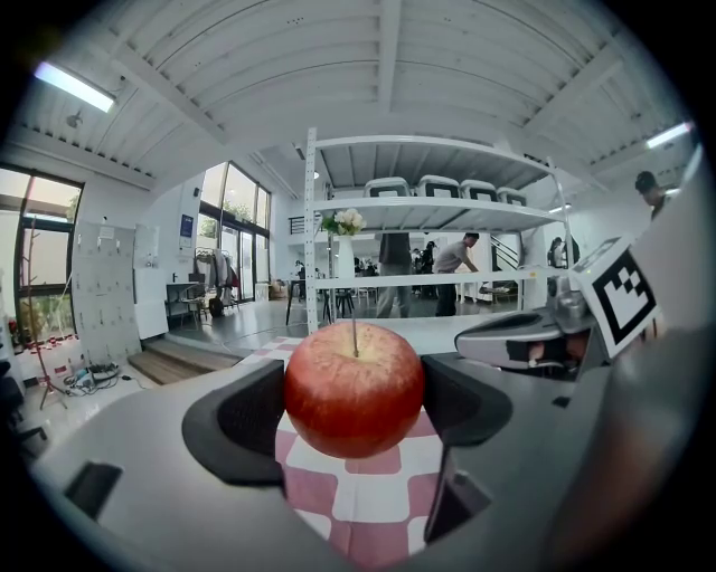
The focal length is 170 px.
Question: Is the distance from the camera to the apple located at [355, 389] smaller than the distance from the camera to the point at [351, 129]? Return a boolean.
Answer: True

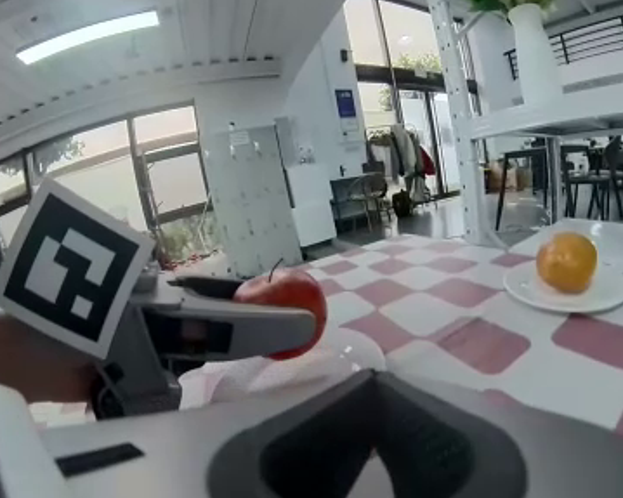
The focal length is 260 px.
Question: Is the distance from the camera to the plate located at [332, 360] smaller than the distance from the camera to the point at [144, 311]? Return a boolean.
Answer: False

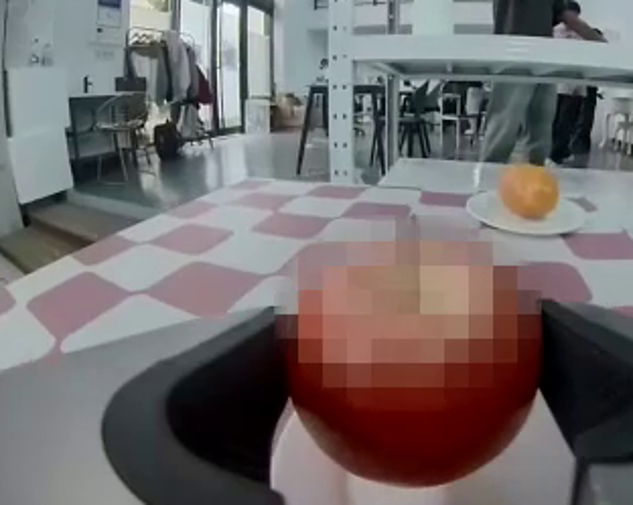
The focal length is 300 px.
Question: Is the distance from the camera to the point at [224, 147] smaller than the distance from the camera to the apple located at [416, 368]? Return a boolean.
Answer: False

